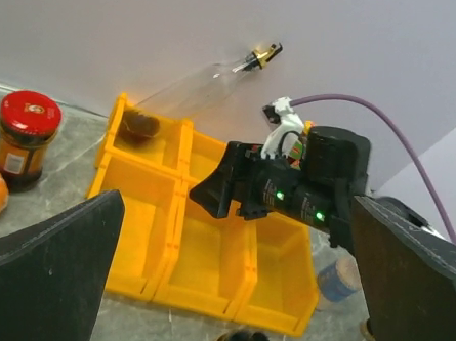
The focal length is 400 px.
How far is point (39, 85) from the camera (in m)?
0.660
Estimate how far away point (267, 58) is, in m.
0.688
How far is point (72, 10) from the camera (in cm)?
57.3
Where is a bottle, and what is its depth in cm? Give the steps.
Position in the image: (338, 281)
Edges: (325, 268), (344, 298)
Apparent span = sqrt((344 - 325)^2 + (298 - 268)^2) = 36 px
Actual span: about 5.7 cm
Depth = focal length * actual span / apparent span = 400 * 5.7 / 36 = 63.3 cm
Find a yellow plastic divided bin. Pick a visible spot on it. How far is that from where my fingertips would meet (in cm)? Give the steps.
Where the fingertips would meet: at (235, 202), depth: about 14.9 cm
Yellow plastic divided bin: at (154, 196), depth: about 63.1 cm
Forward = object depth - fingertip depth = 63.1 - 14.9 = 48.2 cm
Right of the fingertips: about -14.7 cm
Down from the fingertips: about 4.7 cm
Distance = sqrt(forward^2 + right^2 + down^2) = sqrt(48.2^2 + (-14.7)^2 + 4.7^2) = 50.6 cm
